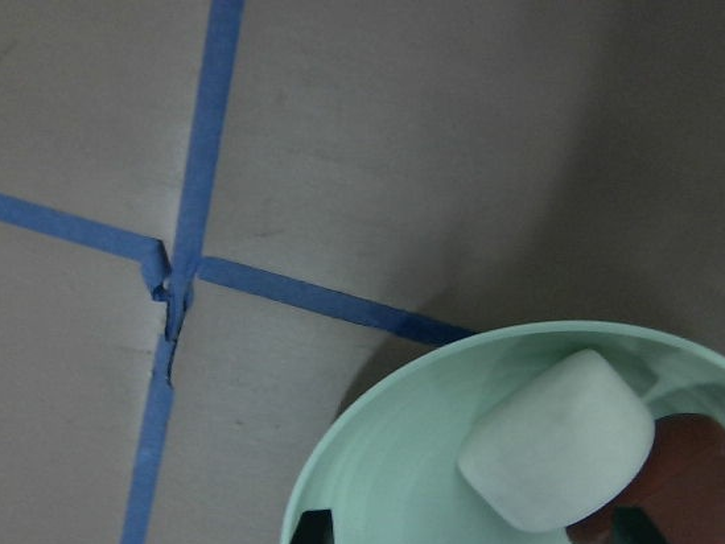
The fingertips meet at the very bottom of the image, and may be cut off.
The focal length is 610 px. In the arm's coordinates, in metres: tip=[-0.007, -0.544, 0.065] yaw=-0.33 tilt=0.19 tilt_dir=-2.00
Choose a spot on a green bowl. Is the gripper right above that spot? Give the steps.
Green bowl: at (371, 515)
Going straight down, the gripper lands at: (461, 437)
Offset right in the picture: about -0.034 m
Offset up in the picture: about -0.041 m
Picture right, in the arm's axes = (cos(yaw), sin(yaw)) = (cos(-0.33), sin(-0.33)) = (0.946, -0.324)
Picture up, in the arm's axes = (-sin(yaw), cos(yaw)) = (0.324, 0.946)
Move = offset right * picture right + offset up * picture up = -0.034 * (0.946, -0.324) + (-0.041) * (0.324, 0.946) = (-0.045, -0.028) m
Goal = tip + move = (-0.007, -0.544) + (-0.045, -0.028) = (-0.052, -0.572) m
Length of the move = sqrt((-0.045)^2 + (-0.028)^2) = 0.053 m
Lined up (within 0.02 m)? 0.053 >= 0.02, so no
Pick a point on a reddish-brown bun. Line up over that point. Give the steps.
Reddish-brown bun: at (703, 493)
Going straight down, the gripper lands at: (461, 437)
Offset right in the picture: about 0.076 m
Offset up in the picture: about -0.009 m
Picture right, in the arm's axes = (cos(yaw), sin(yaw)) = (cos(-0.33), sin(-0.33)) = (0.946, -0.324)
Picture up, in the arm's axes = (-sin(yaw), cos(yaw)) = (0.324, 0.946)
Move = offset right * picture right + offset up * picture up = 0.076 * (0.946, -0.324) + (-0.009) * (0.324, 0.946) = (0.069, -0.033) m
Goal = tip + move = (-0.007, -0.544) + (0.069, -0.033) = (0.062, -0.577) m
Length of the move = sqrt(0.069^2 + (-0.033)^2) = 0.076 m
Already lined up (within 0.02 m)? 0.076 >= 0.02, so no
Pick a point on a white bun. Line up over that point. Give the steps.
White bun: at (557, 439)
Going straight down, the gripper lands at: (461, 437)
Offset right in the picture: about 0.030 m
Offset up in the picture: about 0.009 m
Picture right, in the arm's axes = (cos(yaw), sin(yaw)) = (cos(-0.33), sin(-0.33)) = (0.946, -0.324)
Picture up, in the arm's axes = (-sin(yaw), cos(yaw)) = (0.324, 0.946)
Move = offset right * picture right + offset up * picture up = 0.030 * (0.946, -0.324) + 0.009 * (0.324, 0.946) = (0.031, -0.001) m
Goal = tip + move = (-0.007, -0.544) + (0.031, -0.001) = (0.024, -0.545) m
Length of the move = sqrt(0.031^2 + (-0.001)^2) = 0.031 m
Already lined up (within 0.02 m)? 0.031 >= 0.02, so no
